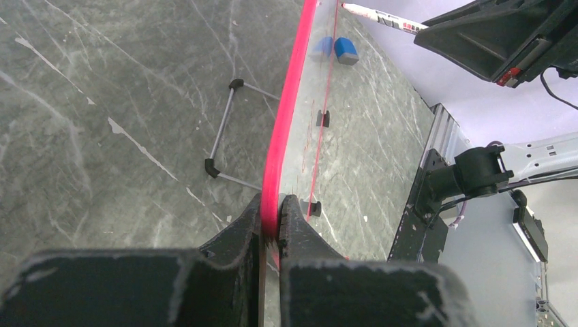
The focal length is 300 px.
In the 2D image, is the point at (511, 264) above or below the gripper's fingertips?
below
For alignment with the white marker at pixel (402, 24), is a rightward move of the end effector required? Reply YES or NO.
YES
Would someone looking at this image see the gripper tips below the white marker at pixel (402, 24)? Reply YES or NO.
YES
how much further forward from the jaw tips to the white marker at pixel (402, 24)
20.1 centimeters
